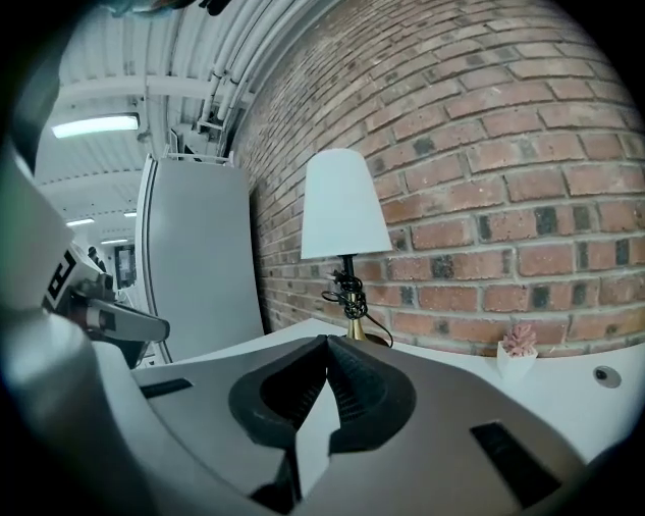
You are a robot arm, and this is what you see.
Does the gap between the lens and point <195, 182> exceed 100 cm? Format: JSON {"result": false}
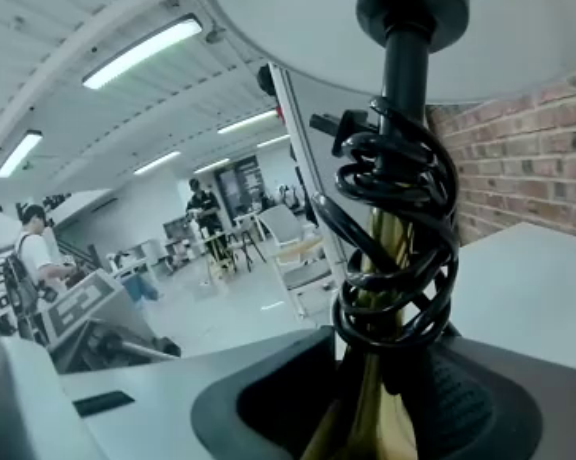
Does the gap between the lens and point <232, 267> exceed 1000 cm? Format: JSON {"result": false}
